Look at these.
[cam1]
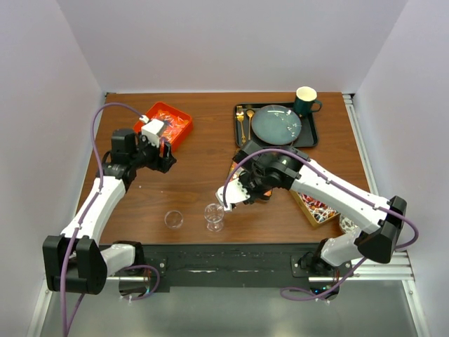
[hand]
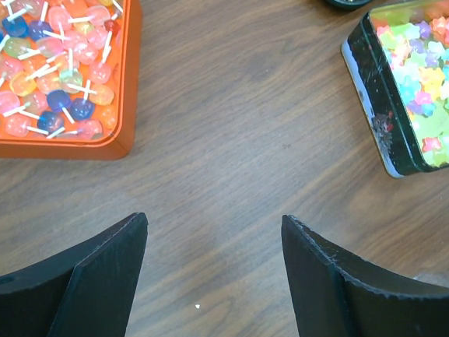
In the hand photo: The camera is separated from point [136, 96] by 31.2 cm.
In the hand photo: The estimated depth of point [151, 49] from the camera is 32.5 cm.
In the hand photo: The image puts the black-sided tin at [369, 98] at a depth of 32.0 cm.
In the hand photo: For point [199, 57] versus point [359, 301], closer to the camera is point [359, 301].
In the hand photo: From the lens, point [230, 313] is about 28.3 cm away.
